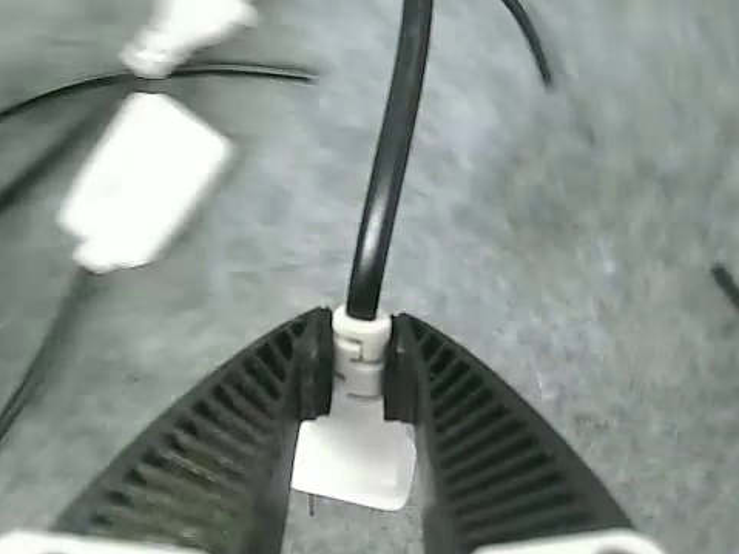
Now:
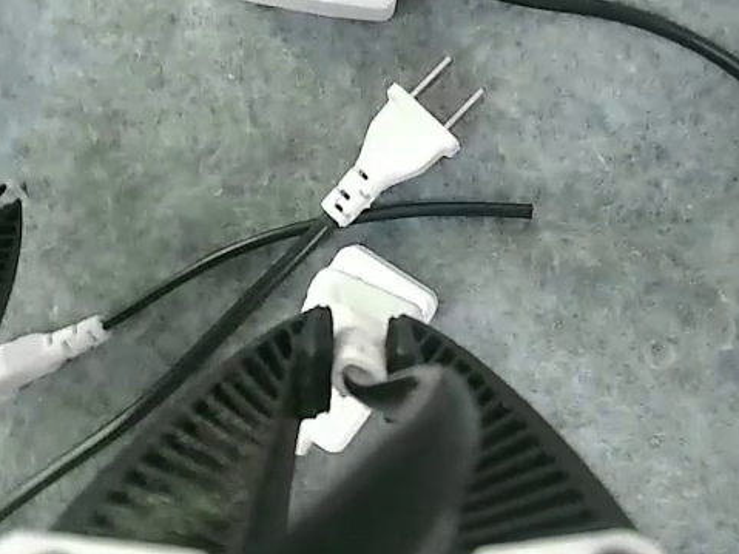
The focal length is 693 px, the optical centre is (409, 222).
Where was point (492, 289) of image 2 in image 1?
[279, 143]
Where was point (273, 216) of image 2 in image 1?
[86, 66]
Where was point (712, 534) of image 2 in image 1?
hidden
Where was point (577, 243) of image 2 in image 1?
[350, 108]
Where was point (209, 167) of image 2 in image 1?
[25, 19]
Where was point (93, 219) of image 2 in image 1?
out of view
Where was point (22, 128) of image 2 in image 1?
out of view
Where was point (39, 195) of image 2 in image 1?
out of view
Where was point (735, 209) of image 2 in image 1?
[477, 88]
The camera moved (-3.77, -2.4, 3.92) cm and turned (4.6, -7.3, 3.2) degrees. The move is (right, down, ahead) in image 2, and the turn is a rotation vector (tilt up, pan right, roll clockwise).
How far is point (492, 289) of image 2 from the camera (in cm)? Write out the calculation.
Match in image 1: (279, 143)
Lens distortion: small
With the camera's turn undone = (279, 143) rotated by (-4.6, 7.3, -3.2) degrees = (367, 205)
Shift in x = 367 - 492 = -125 px
Pixels from centre = 367 - 409 = -42 px
Depth = (focal length * move right - pixels from centre * move ahead) / shift = (693 * (-3.77) - (-42) * 3.92) / (-125) = (-2612.61 - (-164.64)) / (-125) = -2447.97 / (-125) = 19.6 cm
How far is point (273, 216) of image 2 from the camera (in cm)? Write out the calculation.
Match in image 1: (86, 66)
Lens distortion: small
With the camera's turn undone = (86, 66) rotated by (-4.6, 7.3, -3.2) degrees = (185, 144)
Shift in x = 185 - 273 = -88 px
Pixels from centre = 185 - 409 = -224 px
Depth = (focal length * move right - pixels from centre * move ahead) / shift = (693 * (-3.77) - (-224) * 3.92) / (-88) = (-2612.61 - (-878.08)) / (-88) = -1734.53 / (-88) = 19.7 cm
